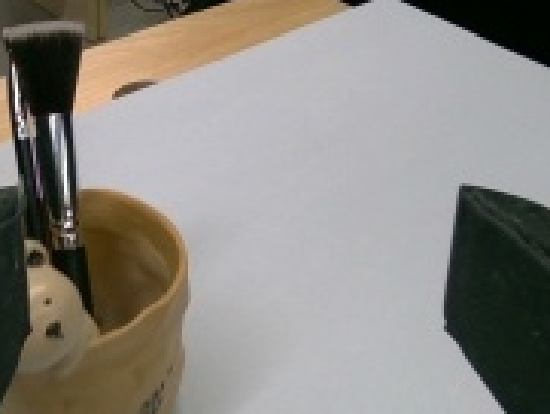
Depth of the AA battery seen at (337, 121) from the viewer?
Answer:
This photo doesn't show any AA battery.
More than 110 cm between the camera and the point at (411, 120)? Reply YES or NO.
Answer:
NO
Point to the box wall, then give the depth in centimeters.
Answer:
The camera can't see the box wall from here.
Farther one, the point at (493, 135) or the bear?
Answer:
the point at (493, 135)
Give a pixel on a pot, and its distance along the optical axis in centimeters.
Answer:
(113, 345), 18.6 cm
